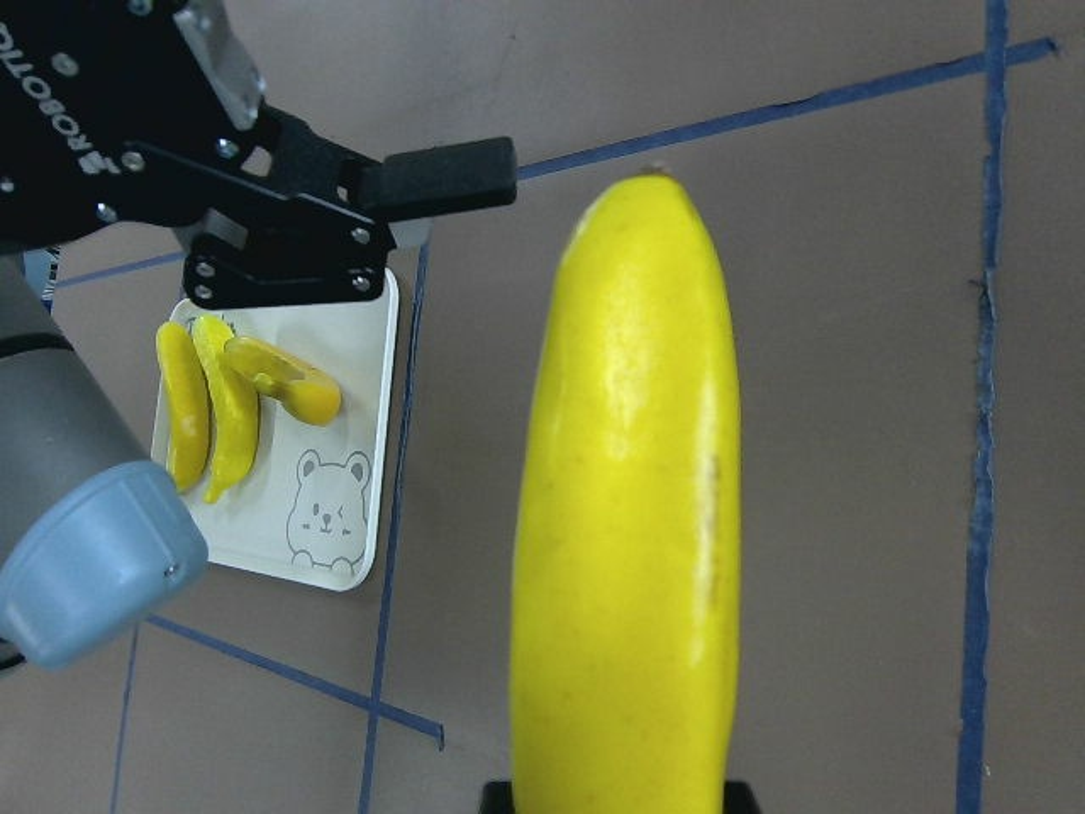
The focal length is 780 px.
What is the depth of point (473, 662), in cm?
53.5
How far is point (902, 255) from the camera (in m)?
0.391
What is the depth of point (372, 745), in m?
0.587
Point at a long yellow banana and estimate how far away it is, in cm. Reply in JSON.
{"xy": [623, 677], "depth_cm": 12.0}
